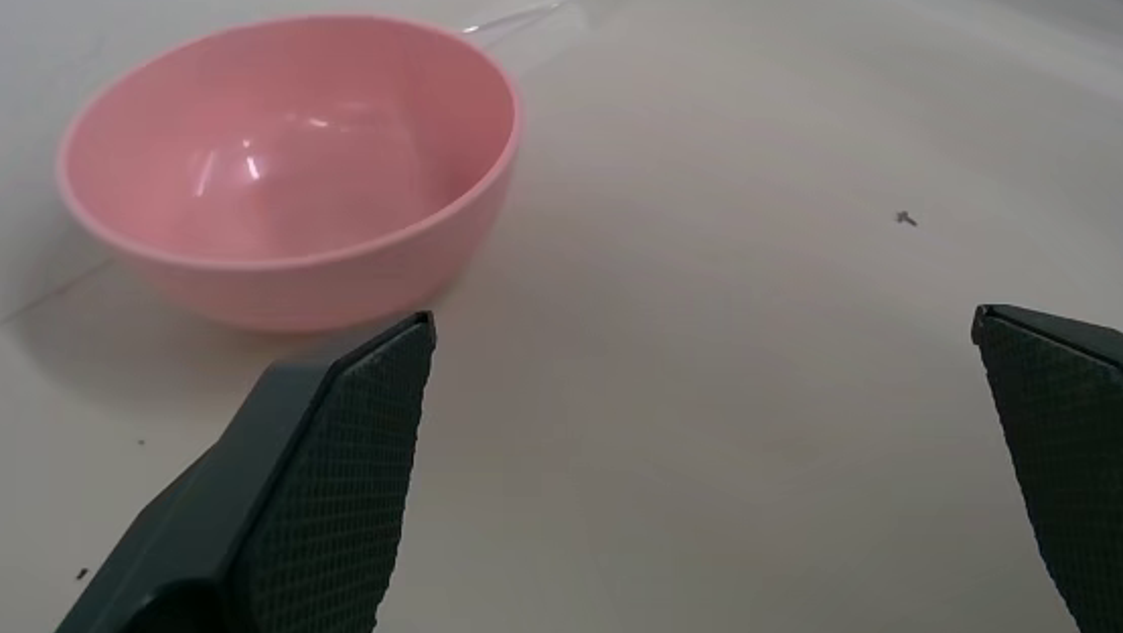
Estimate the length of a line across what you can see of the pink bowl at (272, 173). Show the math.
Physical size: about 12.5 cm
Edge pixels: (57, 173), (509, 173)
Apparent size = 509 - 57 = 452 px
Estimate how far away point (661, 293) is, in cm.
27.2
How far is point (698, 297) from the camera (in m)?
0.272
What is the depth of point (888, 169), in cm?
32.8
